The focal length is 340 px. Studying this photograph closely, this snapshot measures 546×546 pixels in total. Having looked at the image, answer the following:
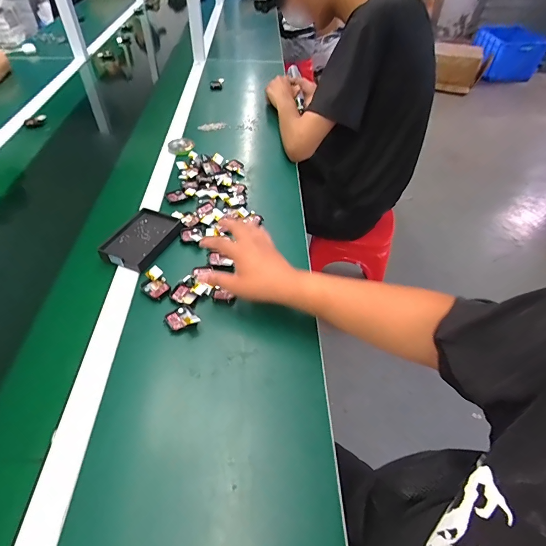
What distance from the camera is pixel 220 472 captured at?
1.247 ft

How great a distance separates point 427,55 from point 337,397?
1.046 meters

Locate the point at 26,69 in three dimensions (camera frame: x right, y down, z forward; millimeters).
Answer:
(-974, -794, 1392)

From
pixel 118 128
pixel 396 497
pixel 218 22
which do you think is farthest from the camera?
pixel 118 128

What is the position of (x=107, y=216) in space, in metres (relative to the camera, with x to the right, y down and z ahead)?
(-0.351, -0.118, 0.728)

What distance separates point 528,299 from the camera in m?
0.308

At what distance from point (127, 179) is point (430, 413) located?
1.168m

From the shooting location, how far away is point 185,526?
342 millimetres

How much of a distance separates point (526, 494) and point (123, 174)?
2.834 feet

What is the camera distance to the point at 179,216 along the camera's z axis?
674 millimetres

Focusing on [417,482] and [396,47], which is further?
[396,47]

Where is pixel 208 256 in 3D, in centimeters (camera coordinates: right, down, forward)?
(-11.7, -2.7, 62.1)

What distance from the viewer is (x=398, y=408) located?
1.188 m

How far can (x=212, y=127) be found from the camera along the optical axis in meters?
0.991

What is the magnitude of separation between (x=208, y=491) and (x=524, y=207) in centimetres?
222.9

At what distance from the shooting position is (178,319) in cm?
51.2

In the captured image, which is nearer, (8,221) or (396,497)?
(396,497)

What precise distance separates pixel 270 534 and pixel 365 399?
957mm

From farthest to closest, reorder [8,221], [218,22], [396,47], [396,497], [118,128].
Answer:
[118,128] > [218,22] > [8,221] > [396,47] > [396,497]

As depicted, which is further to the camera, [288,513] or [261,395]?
[261,395]

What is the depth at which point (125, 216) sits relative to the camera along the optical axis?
720mm

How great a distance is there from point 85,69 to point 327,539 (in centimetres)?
167.5

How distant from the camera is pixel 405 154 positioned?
0.944m
